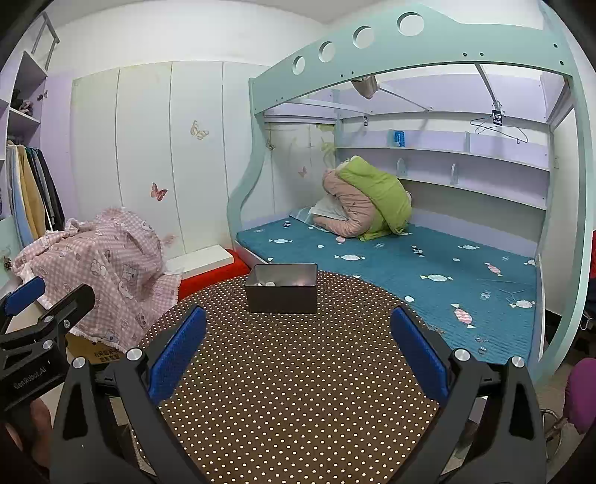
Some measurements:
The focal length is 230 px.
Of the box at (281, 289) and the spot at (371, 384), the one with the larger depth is the box at (281, 289).
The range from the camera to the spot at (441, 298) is 83.3 cm.
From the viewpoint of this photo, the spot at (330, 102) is 145.7 cm away.
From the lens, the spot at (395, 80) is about 139.8 cm away.
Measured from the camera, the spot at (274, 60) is 150.5 cm away.
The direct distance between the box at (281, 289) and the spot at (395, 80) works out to 188.3 cm.
